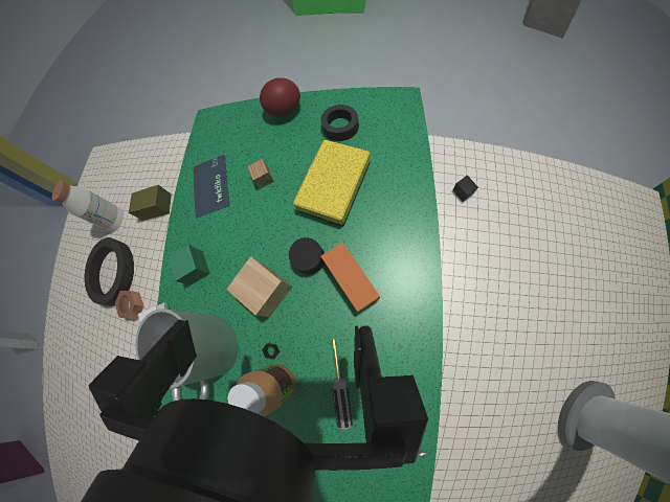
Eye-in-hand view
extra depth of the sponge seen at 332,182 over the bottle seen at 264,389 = 3.7 inches.
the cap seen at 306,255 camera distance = 12.1 inches.
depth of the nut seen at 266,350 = 12.2 inches.
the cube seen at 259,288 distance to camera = 11.3 inches.
